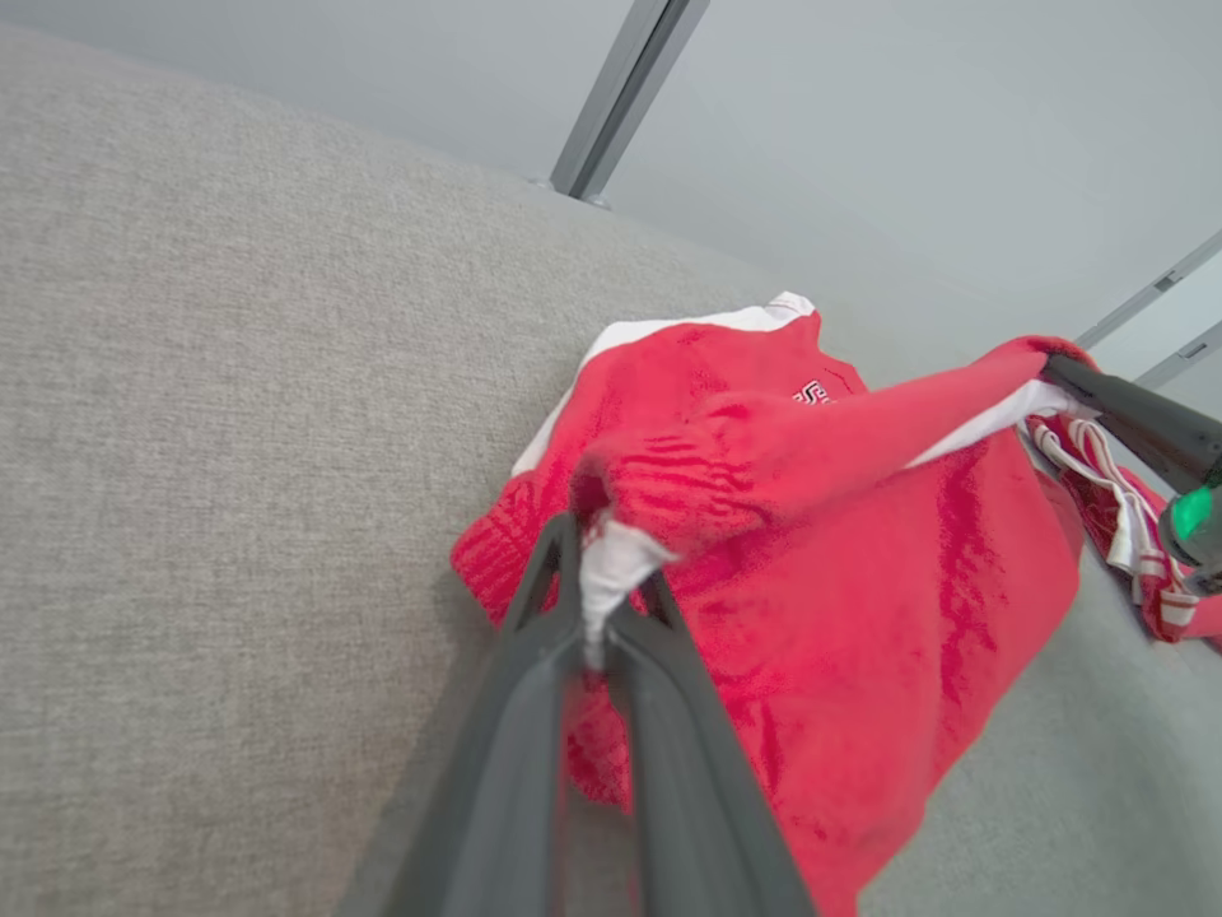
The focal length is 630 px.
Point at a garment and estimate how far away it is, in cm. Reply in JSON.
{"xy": [859, 581], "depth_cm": 18.1}
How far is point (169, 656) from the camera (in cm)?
12.4
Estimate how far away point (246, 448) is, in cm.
15.8
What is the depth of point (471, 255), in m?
0.261
